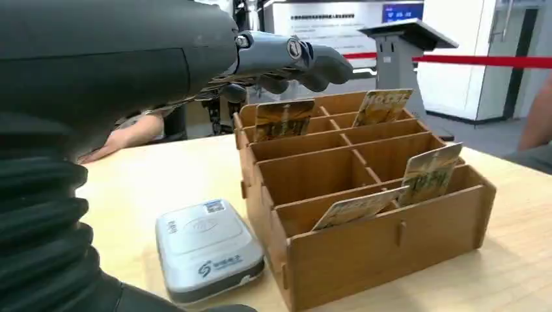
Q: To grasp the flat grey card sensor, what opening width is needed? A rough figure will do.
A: 8 cm
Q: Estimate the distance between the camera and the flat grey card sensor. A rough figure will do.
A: 25 cm
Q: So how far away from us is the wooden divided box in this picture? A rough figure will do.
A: 22 cm
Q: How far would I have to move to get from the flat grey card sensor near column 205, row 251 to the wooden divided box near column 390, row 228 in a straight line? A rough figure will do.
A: 16 cm
